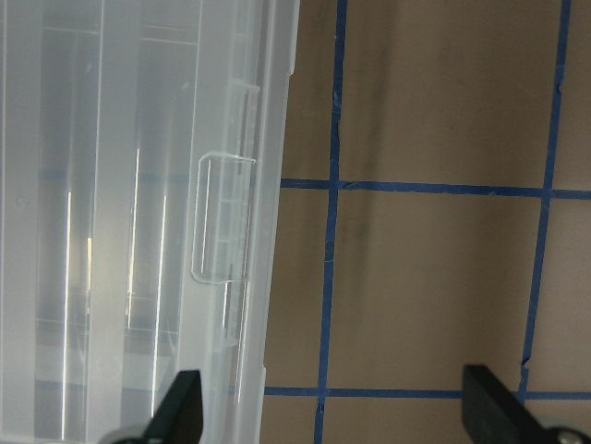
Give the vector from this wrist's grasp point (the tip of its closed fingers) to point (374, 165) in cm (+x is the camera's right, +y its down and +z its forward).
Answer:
(7.1, -11.9, 30.3)

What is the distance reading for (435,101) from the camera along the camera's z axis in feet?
1.49

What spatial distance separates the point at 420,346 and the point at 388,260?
10.9 cm

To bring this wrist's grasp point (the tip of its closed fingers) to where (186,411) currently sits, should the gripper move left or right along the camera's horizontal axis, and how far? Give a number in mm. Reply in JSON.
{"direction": "left", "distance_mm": 44}

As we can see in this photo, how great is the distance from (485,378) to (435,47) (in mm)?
400

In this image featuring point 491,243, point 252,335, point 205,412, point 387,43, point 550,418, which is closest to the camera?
point 252,335

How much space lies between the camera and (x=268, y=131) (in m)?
0.32

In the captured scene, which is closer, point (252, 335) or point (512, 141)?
point (252, 335)

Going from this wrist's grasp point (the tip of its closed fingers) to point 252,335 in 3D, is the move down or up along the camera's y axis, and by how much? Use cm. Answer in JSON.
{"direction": "down", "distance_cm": 2.9}

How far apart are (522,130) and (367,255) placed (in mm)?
214

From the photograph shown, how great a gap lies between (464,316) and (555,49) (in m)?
0.30

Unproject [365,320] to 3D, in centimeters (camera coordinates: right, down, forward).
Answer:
(7.7, 11.1, 48.7)

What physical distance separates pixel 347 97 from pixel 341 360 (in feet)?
0.96

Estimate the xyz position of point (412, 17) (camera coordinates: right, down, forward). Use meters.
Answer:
(0.118, -0.211, 0.443)

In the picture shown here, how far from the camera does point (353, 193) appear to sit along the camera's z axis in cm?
46.6

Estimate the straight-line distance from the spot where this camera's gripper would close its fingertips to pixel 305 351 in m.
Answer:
0.34

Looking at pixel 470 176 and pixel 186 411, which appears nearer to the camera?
pixel 186 411

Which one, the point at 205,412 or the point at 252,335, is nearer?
the point at 252,335

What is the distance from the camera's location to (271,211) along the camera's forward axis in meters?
0.33

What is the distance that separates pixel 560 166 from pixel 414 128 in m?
0.17

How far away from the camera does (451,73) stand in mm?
452

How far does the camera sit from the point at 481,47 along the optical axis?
44.9 cm

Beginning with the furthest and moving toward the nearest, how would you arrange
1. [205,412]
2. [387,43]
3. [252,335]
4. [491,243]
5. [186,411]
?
[491,243] > [387,43] > [205,412] > [252,335] > [186,411]

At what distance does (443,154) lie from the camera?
0.46 metres

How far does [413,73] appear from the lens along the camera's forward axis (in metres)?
0.45

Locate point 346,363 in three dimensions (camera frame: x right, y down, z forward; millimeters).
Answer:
(57, 162, 493)

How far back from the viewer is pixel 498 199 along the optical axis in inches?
18.62
